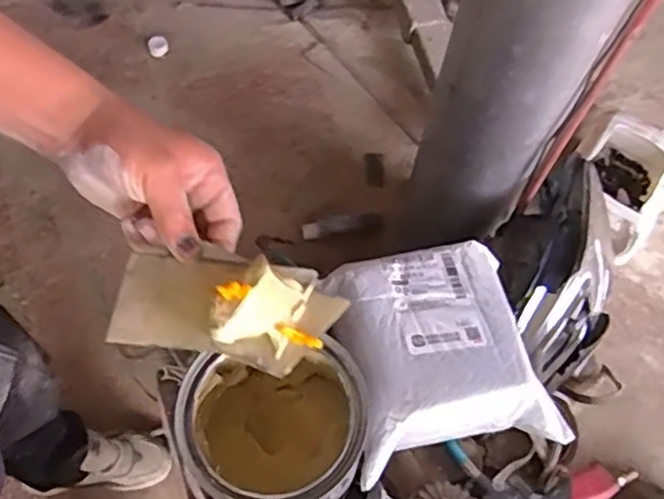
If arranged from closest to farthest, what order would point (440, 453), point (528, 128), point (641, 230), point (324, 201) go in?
point (440, 453) → point (528, 128) → point (641, 230) → point (324, 201)

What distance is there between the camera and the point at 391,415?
0.581m

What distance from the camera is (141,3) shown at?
1.942 meters

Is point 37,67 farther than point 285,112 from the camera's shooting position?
No

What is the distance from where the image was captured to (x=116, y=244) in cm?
147.6

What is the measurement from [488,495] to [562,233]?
0.619 metres

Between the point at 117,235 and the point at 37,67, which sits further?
the point at 117,235

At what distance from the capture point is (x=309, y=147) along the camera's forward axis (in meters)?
1.797

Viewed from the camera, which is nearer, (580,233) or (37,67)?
(37,67)

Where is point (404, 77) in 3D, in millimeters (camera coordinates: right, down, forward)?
(189, -450, 1810)

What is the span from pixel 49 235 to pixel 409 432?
1.243m

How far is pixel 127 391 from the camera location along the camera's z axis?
54.43 inches

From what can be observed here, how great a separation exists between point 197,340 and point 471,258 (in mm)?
332

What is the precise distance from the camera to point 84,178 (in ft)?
1.616

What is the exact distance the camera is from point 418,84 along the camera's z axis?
1789 mm

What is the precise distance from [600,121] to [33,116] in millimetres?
1451

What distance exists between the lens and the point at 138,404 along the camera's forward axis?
4.507 ft

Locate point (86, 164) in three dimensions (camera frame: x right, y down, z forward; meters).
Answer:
(-0.170, -0.059, 0.480)

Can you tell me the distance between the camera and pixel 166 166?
1.556ft

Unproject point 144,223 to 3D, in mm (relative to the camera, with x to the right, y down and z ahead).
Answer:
(-135, -18, 497)

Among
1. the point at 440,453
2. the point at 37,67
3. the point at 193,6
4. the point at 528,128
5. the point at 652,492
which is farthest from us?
the point at 193,6

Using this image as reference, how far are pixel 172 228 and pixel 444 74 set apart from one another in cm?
67.9

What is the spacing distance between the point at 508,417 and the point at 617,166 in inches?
49.62
